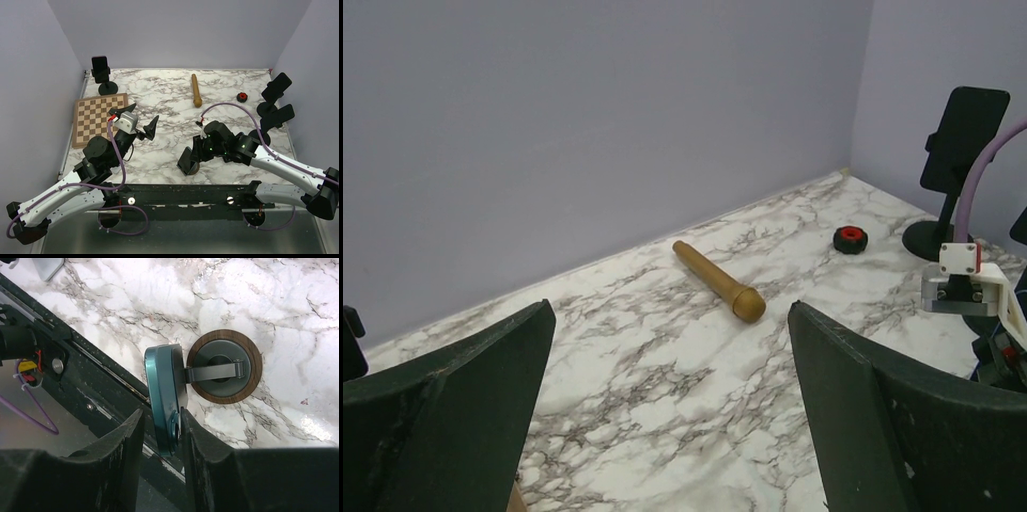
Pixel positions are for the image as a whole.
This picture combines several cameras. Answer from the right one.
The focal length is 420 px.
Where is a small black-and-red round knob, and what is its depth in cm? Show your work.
Position in the image: (851, 238)
Endpoints: (849, 226), (849, 254)
Apparent size = 254 - 226 = 28 px
Actual size: about 5.1 cm
Distance = focal length * actual size / apparent size = 420 * 5.1 / 28 = 76.5 cm
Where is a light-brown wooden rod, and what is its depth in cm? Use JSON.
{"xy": [717, 280], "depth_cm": 67.1}
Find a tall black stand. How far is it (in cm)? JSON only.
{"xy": [960, 139], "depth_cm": 58.3}
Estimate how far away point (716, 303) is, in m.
0.675
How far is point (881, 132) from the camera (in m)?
0.901
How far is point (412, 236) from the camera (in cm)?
62.4
